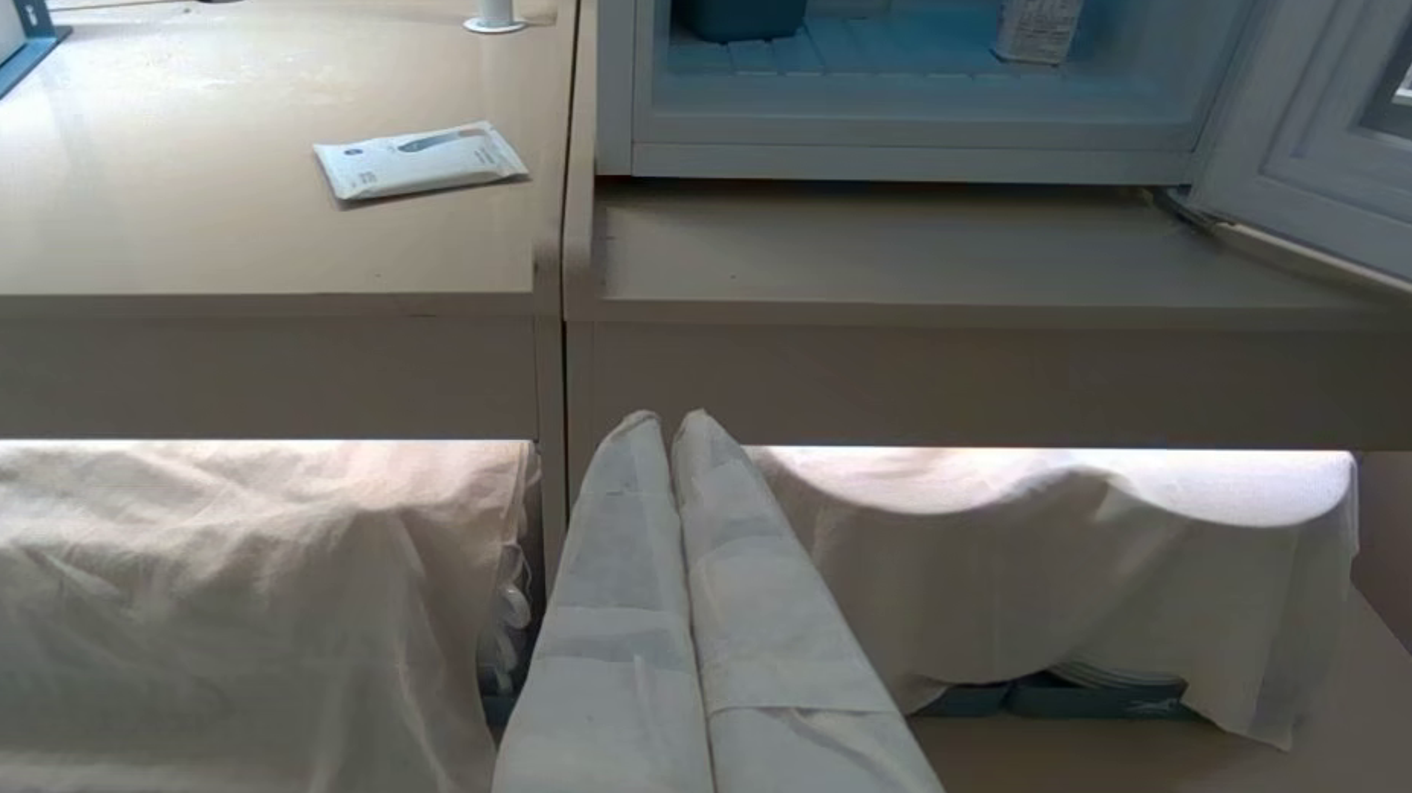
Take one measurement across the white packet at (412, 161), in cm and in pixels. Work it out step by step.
Physical size ≈ 12.1 cm
Endpoints: (327, 174), (512, 148)
Size in pixels = √((512 − 327)² + (174 − 148)²) = 187 px
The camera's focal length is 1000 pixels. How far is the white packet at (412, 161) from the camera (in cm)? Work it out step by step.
Distance = focal length × physical size / size in pixels = 1000 × 12.1 / 187 = 64.7 cm
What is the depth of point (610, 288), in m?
0.531
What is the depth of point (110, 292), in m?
0.525
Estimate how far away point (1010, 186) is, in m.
0.617
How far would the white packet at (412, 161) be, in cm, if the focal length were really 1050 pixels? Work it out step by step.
Distance = focal length × physical size / size in pixels = 1050 × 12.1 / 187 = 67.9 cm
